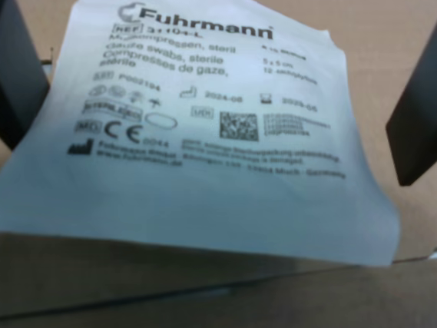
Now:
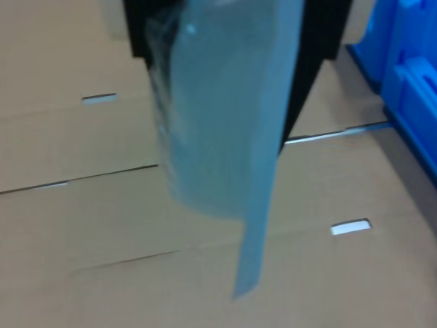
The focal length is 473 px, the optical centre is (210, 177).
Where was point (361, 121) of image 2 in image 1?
out of view
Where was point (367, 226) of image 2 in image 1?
out of view
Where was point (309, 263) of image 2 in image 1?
out of view
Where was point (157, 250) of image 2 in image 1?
out of view
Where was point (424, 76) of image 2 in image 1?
out of view
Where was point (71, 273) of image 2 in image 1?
out of view
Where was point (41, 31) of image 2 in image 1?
out of view
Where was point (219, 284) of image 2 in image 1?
out of view
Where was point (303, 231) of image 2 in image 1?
out of view
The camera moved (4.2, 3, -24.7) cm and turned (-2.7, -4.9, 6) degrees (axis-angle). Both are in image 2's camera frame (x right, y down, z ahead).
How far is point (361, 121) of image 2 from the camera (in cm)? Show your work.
Same point in image 1: out of view, so can't triangulate
Estimated depth ≈ 38.4 cm
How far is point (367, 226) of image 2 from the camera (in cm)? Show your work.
Same point in image 1: out of view, so can't triangulate
Estimated depth ≈ 32.4 cm
